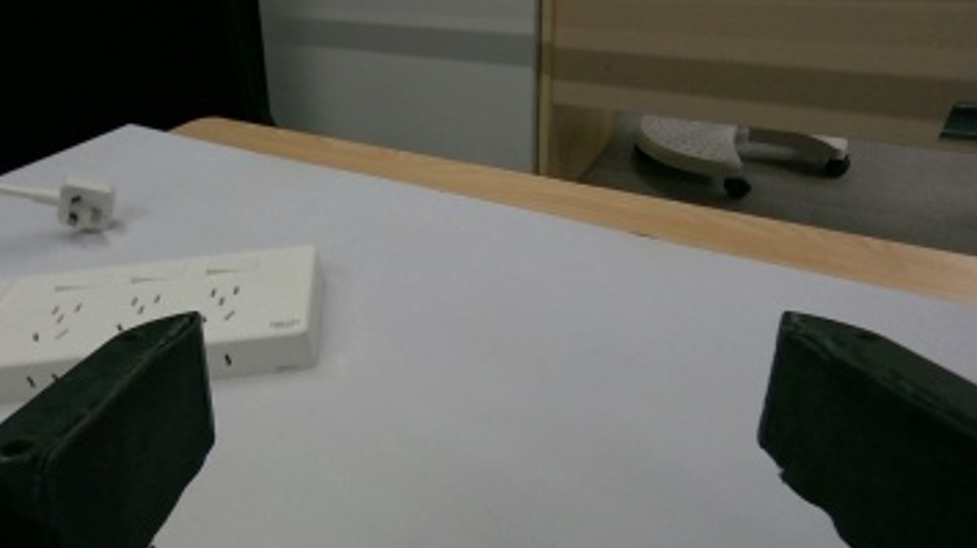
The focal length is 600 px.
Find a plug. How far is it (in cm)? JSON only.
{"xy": [86, 196], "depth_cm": 43.6}
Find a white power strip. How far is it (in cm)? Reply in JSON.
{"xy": [17, 329], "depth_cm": 31.8}
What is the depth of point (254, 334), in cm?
29.8
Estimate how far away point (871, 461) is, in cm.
7.4
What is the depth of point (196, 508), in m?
0.25
